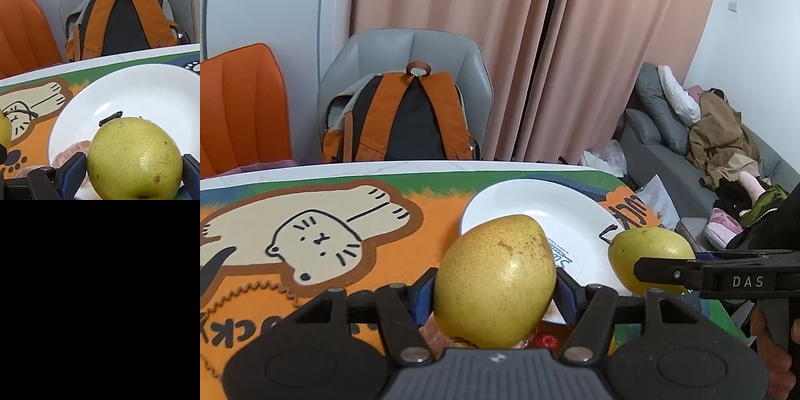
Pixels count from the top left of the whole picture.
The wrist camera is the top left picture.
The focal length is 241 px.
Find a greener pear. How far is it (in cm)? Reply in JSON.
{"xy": [136, 166], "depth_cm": 11.6}
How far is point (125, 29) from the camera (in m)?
0.651
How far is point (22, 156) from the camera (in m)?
0.338
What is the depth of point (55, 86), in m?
0.454
